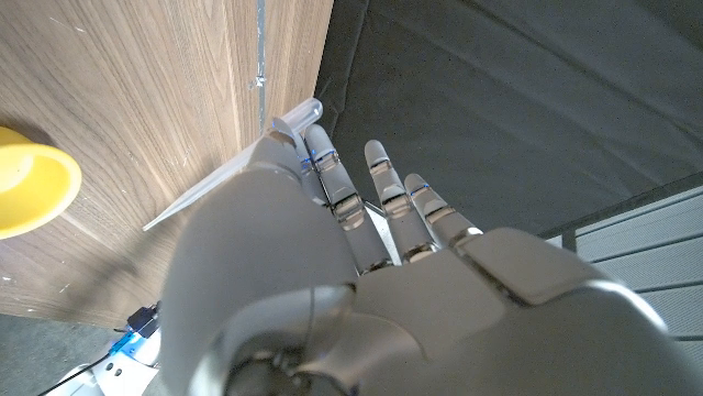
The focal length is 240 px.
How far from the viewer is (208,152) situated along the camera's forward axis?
46.7 cm

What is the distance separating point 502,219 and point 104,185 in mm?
961

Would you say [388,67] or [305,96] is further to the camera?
[305,96]

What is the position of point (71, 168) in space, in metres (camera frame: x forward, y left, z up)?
(0.224, 0.252, 0.030)

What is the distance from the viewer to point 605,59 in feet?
1.45

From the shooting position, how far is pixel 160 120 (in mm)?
335

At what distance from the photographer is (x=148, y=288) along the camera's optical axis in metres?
0.54

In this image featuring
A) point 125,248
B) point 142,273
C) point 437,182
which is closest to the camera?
point 125,248

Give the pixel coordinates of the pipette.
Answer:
(224, 174)

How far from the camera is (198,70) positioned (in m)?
0.35

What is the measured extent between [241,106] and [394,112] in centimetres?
42.4

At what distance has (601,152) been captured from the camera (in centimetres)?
54.4

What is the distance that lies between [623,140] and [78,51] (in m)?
0.87

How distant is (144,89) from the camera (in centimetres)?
29.2

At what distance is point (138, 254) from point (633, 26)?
92.1 centimetres

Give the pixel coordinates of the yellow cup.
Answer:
[32, 178]

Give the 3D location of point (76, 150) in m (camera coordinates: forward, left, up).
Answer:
(0.263, 0.291, 0.053)

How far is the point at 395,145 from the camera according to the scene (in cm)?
79.7

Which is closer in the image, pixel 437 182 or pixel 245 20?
pixel 245 20
